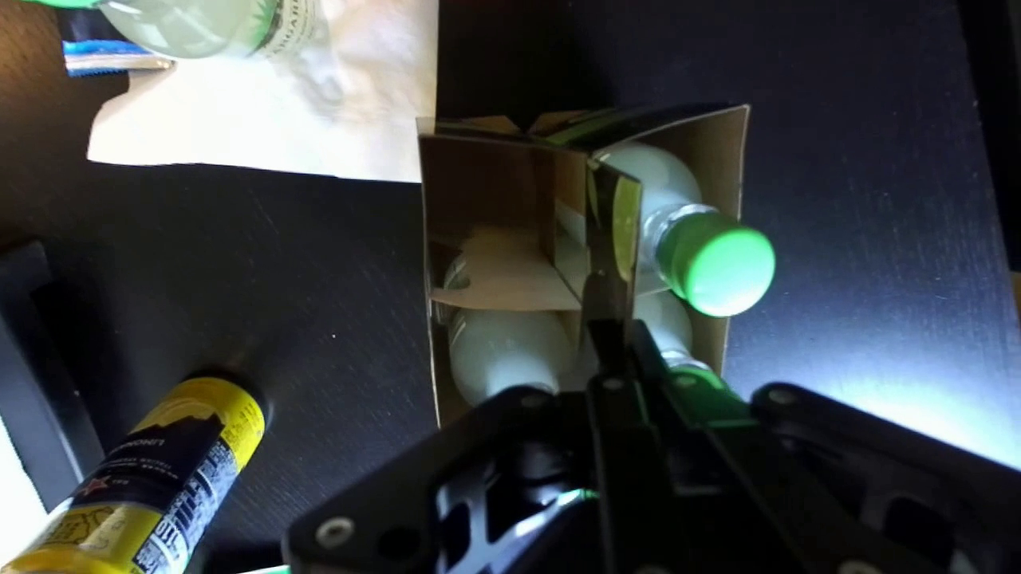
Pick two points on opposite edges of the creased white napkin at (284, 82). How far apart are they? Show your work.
Actual size ≈ 14.4 cm
Edges: (130, 73), (434, 92)
Size in the image = √((434 - 130)² + (92 - 73)²) = 305 px
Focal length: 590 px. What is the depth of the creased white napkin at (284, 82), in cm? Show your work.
Distance = focal length · actual size / size in the image = 590 · 14.4 / 305 = 27.9 cm
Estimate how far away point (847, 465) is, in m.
0.108
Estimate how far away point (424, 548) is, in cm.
8.6
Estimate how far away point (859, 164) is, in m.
0.321
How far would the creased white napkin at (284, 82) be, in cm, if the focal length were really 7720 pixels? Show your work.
Distance = focal length · actual size / size in the image = 7720 · 14.4 / 305 = 364.5 cm
